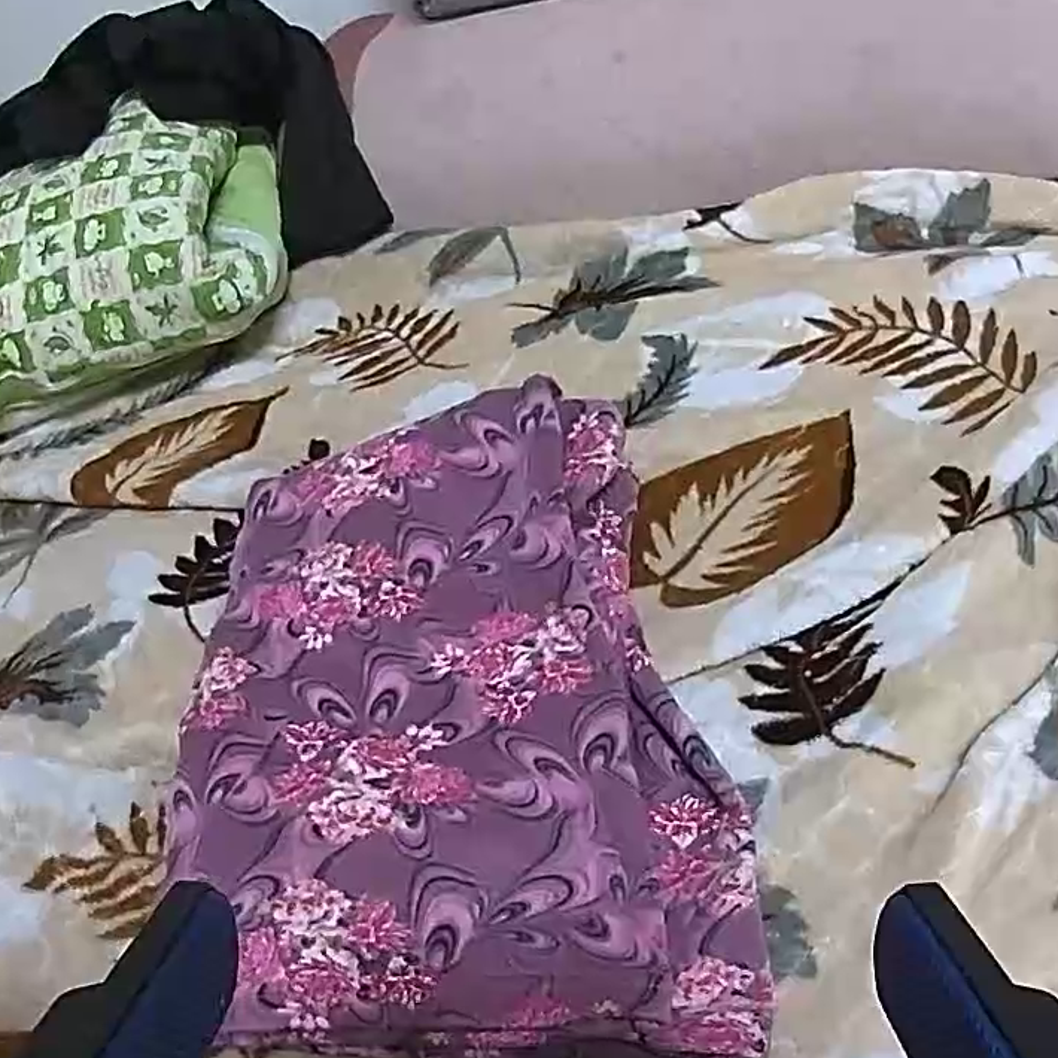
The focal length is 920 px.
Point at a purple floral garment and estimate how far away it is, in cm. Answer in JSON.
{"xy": [456, 806], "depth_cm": 32.3}
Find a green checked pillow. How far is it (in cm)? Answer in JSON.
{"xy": [108, 263], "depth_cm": 60.0}
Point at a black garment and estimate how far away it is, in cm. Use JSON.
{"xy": [233, 60], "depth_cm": 64.4}
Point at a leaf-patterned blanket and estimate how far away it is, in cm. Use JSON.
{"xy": [1043, 578], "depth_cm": 37.9}
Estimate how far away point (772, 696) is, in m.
0.38
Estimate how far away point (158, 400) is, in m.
0.68
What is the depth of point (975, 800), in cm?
31.9
